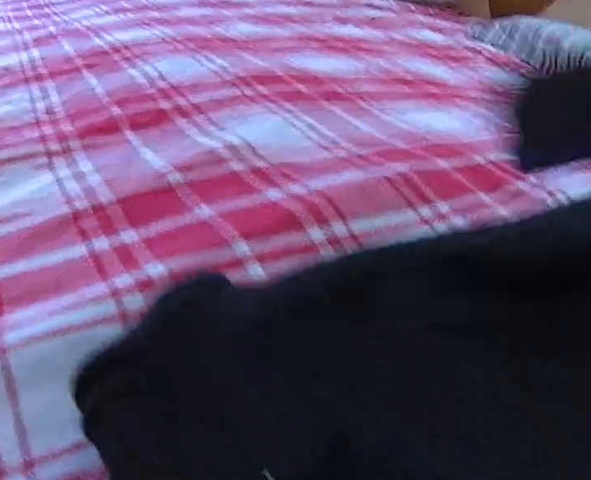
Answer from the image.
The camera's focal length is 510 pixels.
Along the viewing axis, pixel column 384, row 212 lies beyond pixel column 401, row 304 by 10.0 cm.
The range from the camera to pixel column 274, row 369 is 14.6 cm.
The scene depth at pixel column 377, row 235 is 25.5 cm.
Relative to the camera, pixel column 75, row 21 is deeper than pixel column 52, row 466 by 54.8 cm.
